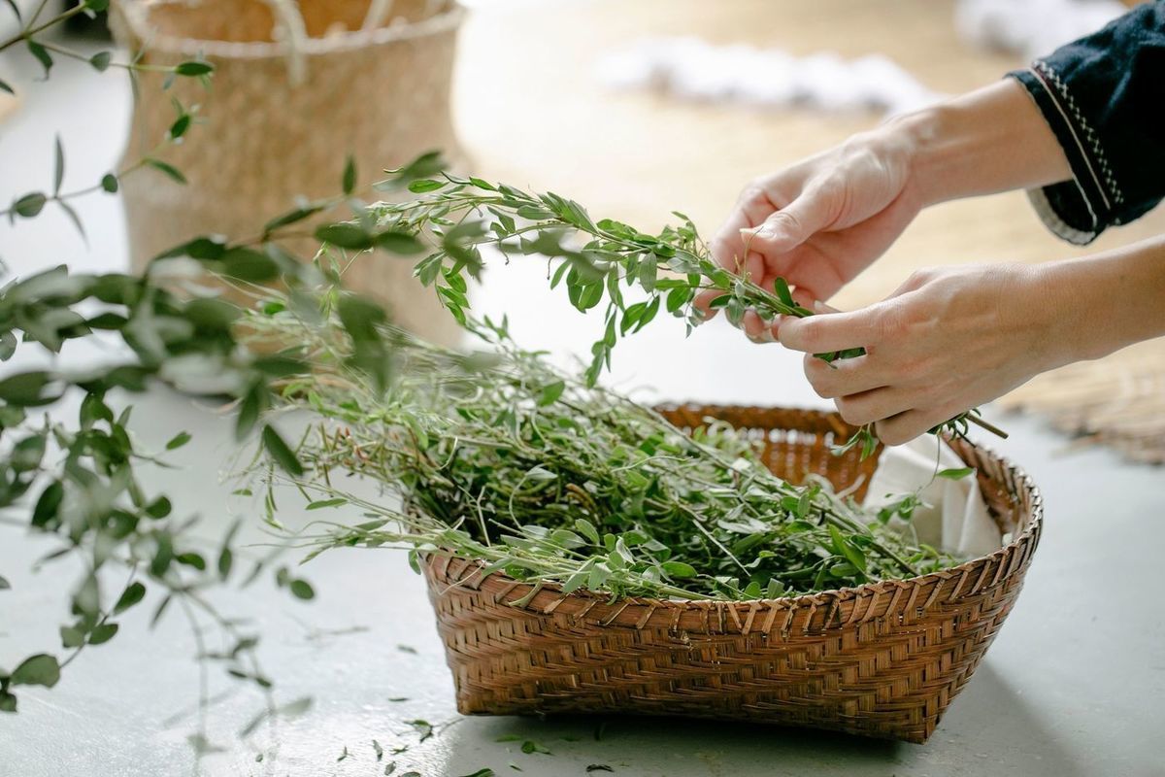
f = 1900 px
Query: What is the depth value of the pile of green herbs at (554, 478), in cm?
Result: Close to 117.1 centimeters.
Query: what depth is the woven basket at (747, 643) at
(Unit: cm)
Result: About 103.5 centimeters.
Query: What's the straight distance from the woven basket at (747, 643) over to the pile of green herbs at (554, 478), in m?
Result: Around 0.192 meters, point to point.
